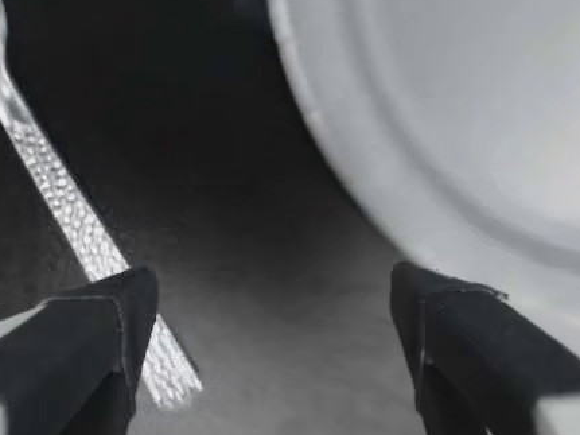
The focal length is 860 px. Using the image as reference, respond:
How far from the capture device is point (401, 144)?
0.264m

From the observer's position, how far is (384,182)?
262 millimetres

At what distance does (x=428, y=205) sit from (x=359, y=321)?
47 millimetres

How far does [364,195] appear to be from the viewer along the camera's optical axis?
261 mm

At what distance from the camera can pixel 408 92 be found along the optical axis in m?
0.267

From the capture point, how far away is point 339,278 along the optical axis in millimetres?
280

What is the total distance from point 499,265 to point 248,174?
0.083 m

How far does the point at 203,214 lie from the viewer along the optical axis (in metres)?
0.269

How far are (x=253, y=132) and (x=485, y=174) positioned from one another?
7.5 centimetres

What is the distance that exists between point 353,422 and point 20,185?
0.134 m

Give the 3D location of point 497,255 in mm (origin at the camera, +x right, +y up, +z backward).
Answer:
(65, -12, -268)

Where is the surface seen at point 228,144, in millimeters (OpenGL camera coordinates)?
(-19, 22, -267)

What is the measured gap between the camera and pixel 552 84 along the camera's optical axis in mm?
276

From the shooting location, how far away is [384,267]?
28.2cm

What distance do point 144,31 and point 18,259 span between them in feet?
0.258

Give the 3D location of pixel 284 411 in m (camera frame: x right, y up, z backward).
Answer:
(-0.002, -0.065, -0.287)

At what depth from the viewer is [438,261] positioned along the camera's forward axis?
0.265m

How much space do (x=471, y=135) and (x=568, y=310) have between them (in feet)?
0.214
